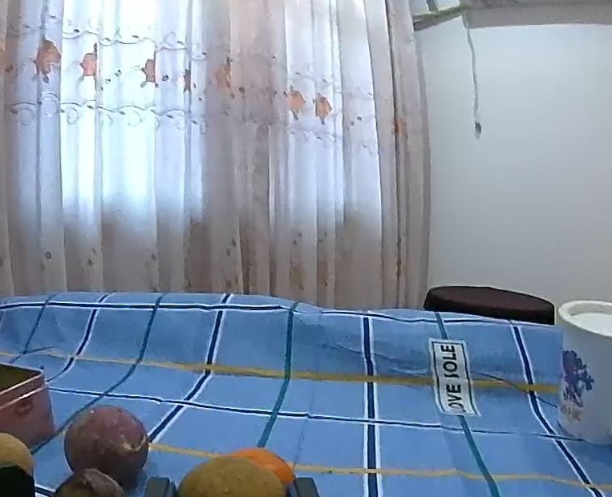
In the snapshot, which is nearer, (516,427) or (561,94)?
(516,427)

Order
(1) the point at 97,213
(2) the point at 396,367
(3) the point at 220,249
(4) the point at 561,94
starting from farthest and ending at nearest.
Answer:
(4) the point at 561,94 → (3) the point at 220,249 → (1) the point at 97,213 → (2) the point at 396,367

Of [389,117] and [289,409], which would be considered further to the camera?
[389,117]

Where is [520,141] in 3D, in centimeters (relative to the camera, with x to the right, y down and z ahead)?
(113.0, -60.9, 239.2)

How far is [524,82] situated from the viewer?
2.347 metres

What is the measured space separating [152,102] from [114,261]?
507 mm

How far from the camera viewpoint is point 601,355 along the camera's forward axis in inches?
12.76

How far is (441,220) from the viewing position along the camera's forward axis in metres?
2.658

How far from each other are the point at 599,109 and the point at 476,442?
2.413 metres

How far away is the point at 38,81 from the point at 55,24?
0.177 m

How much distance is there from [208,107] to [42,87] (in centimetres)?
57.9

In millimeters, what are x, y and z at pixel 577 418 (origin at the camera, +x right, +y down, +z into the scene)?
(228, 122, 343)

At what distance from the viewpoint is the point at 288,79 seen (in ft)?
6.033

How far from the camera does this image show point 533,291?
2369 millimetres

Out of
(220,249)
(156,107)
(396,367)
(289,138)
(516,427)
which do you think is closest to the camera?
(516,427)

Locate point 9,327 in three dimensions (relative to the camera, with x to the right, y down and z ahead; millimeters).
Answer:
(-374, 86, 539)

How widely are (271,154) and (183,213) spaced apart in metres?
0.433

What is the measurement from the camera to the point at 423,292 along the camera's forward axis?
2624 millimetres

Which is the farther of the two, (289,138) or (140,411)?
(289,138)

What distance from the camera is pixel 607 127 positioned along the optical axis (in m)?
2.092

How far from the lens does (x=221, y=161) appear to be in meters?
1.589

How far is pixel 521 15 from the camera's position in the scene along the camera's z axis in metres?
2.301

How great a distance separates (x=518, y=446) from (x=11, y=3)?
145.9 centimetres
